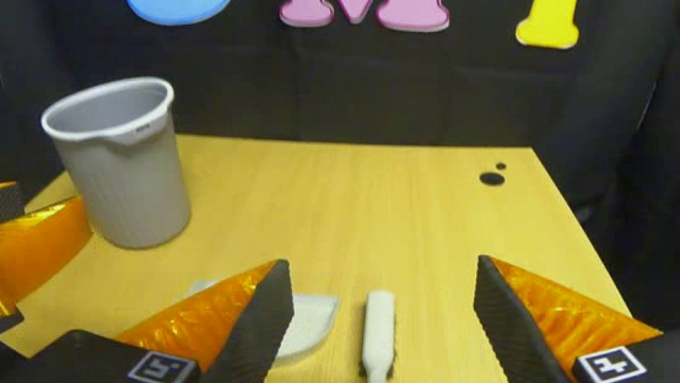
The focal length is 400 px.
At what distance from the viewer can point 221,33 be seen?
0.761 metres

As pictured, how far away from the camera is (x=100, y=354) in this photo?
86 mm

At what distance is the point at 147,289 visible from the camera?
539mm

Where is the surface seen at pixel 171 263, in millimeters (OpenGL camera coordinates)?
(-272, -143, -592)

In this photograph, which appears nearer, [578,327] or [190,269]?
[578,327]

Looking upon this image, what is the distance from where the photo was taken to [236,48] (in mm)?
785

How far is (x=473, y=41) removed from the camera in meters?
0.730

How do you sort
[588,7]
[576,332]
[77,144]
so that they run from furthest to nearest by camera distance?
[588,7] > [77,144] > [576,332]

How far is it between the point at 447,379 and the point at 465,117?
26.33 inches

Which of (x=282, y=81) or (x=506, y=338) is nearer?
(x=506, y=338)

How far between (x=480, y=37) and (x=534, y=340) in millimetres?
781

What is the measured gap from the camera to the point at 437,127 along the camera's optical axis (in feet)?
2.943

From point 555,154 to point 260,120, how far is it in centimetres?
77.2

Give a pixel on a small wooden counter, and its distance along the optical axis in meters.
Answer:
(370, 215), 0.719 meters

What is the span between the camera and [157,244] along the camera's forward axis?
625 millimetres

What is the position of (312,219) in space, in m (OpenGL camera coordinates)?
(-0.050, -0.058, -0.707)

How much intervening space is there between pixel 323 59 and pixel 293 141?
0.842 ft

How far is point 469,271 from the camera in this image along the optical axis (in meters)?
0.584
